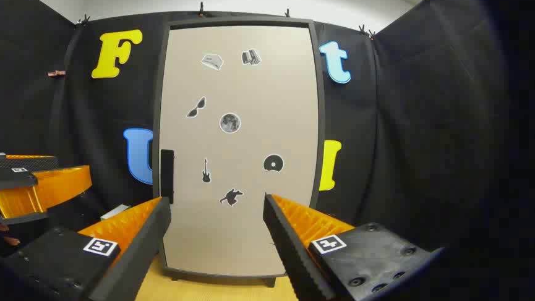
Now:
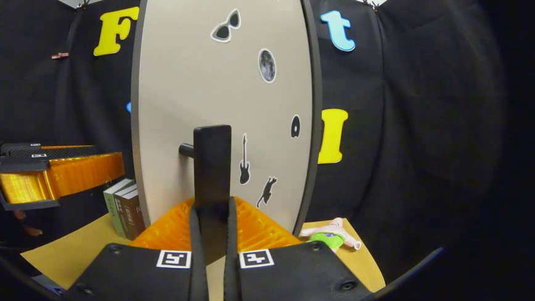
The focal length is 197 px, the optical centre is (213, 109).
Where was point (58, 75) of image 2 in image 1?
[54, 94]
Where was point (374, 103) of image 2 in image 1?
[366, 132]
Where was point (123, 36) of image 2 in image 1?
[122, 60]
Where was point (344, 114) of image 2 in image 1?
[338, 144]
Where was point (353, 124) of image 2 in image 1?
[346, 153]
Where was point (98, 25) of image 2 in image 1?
[98, 45]
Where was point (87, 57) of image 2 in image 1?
[85, 78]
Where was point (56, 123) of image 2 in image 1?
[49, 143]
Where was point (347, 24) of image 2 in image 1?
[343, 55]
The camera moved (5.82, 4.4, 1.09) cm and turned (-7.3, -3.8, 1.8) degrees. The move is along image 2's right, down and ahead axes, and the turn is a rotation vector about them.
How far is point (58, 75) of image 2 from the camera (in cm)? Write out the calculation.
Match in image 1: (54, 94)
Lens distortion: too large to triangulate
Depth by eye ≈ 91.3 cm
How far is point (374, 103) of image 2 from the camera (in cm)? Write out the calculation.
Match in image 1: (366, 132)
Lens distortion: too large to triangulate
Depth by eye ≈ 77.5 cm
